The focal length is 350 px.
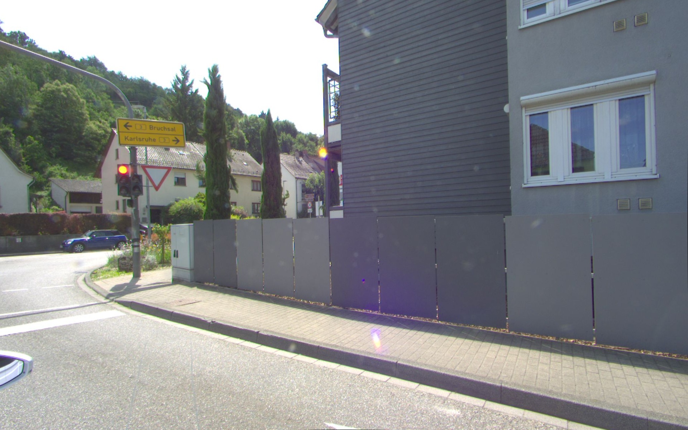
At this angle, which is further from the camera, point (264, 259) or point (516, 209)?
point (264, 259)

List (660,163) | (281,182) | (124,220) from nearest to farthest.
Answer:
(660,163)
(281,182)
(124,220)

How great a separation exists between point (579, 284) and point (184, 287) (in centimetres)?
737

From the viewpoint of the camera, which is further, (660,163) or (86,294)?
(86,294)

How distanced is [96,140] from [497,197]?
81.7m

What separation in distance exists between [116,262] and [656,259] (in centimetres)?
1515

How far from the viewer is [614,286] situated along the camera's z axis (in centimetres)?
387

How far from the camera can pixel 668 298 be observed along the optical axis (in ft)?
11.9

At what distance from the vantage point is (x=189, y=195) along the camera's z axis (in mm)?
38158

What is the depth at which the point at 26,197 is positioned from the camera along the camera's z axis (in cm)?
2754

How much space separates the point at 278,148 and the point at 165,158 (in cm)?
3027

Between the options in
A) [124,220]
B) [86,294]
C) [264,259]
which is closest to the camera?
[264,259]

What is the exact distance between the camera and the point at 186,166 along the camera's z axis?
37.7 meters

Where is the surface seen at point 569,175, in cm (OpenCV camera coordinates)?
(368, -73, 576)

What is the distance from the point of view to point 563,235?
4.13m

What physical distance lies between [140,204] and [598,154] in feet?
123

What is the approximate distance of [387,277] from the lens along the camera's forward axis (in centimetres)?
531

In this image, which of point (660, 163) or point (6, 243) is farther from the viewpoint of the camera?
point (6, 243)

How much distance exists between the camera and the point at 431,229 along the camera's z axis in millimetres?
4958

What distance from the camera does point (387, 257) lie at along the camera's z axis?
5.31m

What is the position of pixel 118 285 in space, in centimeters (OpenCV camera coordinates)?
(-559, 152, 869)

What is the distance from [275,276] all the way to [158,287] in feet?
10.8

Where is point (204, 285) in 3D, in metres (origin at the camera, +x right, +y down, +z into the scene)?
(-3.13, 1.38, 7.86)
